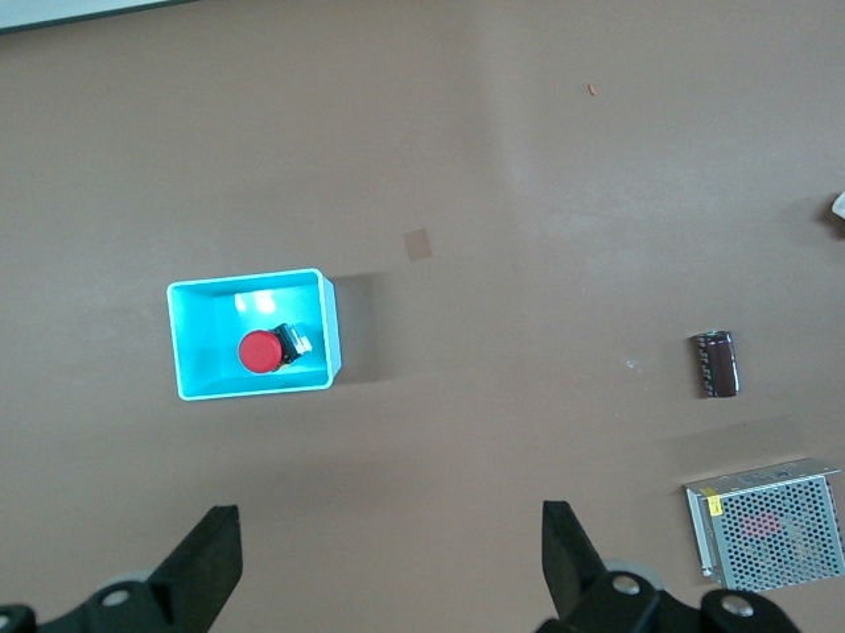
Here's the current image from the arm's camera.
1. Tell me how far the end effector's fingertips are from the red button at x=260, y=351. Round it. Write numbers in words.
Thirty-two centimetres
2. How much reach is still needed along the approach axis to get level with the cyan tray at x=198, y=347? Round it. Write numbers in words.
Thirty-three centimetres
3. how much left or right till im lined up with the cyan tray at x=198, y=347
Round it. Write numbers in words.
Left: twenty-one centimetres
